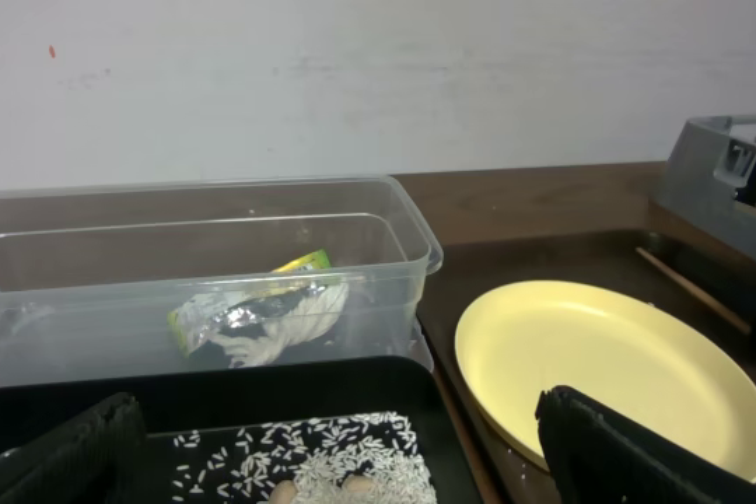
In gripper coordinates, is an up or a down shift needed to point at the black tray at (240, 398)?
down

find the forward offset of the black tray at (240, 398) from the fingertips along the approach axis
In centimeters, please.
13.0 cm

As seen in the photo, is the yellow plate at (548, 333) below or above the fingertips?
above

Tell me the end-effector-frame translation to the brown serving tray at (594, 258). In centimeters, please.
24.8 cm to the right, 12.5 cm down and 32.2 cm forward

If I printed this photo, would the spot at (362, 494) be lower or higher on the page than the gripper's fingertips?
lower

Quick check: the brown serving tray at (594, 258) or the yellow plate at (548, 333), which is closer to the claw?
the yellow plate

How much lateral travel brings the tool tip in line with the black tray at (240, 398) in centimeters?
5.7 cm to the left

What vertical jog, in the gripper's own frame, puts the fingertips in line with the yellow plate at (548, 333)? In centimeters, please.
13.6 cm down

